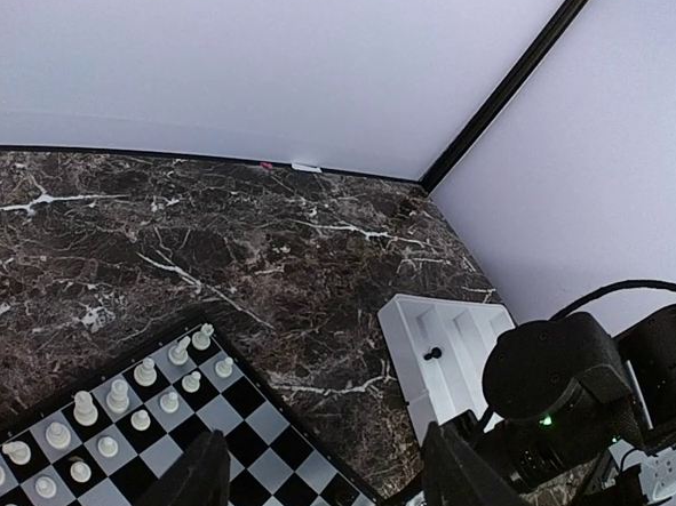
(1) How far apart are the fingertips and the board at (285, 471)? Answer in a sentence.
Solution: The board lies roughly 257 mm from the fingertips.
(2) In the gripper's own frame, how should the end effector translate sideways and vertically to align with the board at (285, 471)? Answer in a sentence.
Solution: The sideways and vertical offset from the gripper's axis to the board at (285, 471) is 31 mm left and 218 mm down.
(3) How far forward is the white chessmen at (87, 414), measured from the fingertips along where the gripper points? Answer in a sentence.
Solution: Along the tool axis, the white chessmen at (87, 414) sits beyond the tool tip by 105 mm.
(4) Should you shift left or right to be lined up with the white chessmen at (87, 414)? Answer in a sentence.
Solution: In this image, the white chessmen at (87, 414) sits on the gripper's left.
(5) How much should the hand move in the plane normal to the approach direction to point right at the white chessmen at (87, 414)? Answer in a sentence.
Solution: To center the white chessmen at (87, 414) on the tool axis, the gripper moves 177 mm left and 131 mm down.
